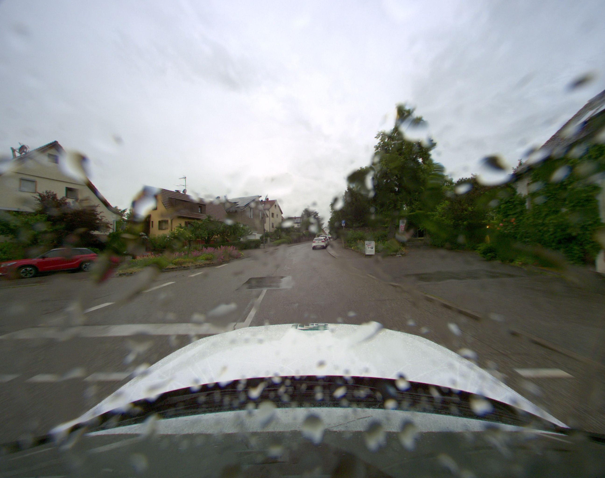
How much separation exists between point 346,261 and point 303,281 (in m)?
5.20

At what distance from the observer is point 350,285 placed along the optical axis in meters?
7.11

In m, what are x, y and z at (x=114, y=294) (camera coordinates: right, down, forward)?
(-6.11, 1.78, 7.19)

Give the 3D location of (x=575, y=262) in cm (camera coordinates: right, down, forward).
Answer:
(915, 85, 771)

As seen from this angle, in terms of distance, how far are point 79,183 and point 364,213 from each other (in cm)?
2750

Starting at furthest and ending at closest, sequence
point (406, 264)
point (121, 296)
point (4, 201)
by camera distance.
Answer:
1. point (4, 201)
2. point (406, 264)
3. point (121, 296)

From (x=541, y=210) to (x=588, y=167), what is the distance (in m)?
2.33

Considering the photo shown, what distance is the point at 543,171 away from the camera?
8.65 meters

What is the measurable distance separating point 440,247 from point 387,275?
1439 centimetres

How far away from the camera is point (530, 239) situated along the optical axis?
8942 mm

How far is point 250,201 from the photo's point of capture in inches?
1852

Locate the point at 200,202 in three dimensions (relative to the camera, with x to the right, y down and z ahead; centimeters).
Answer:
(-1519, -493, 3236)

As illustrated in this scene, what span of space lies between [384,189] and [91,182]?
2581 cm

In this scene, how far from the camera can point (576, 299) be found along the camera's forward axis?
471 cm

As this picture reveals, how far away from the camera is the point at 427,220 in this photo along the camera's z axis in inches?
915

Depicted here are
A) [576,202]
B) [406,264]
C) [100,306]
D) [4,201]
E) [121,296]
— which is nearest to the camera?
[100,306]

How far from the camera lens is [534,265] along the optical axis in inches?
322

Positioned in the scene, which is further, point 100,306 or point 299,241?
point 299,241

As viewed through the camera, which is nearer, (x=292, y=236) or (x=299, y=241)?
(x=292, y=236)

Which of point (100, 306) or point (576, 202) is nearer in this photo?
point (100, 306)

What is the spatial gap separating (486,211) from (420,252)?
5271 mm

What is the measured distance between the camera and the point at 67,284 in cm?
970

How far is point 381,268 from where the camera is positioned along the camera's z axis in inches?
403
